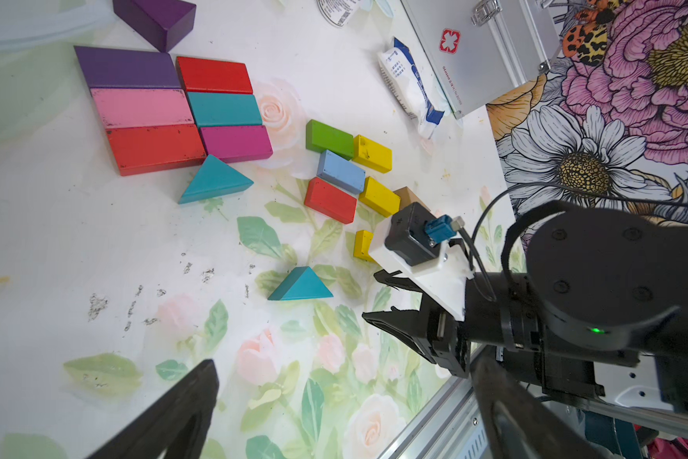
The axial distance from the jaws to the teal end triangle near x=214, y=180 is 14.5cm.
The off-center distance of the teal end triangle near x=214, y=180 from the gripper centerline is 11.0cm to the left.
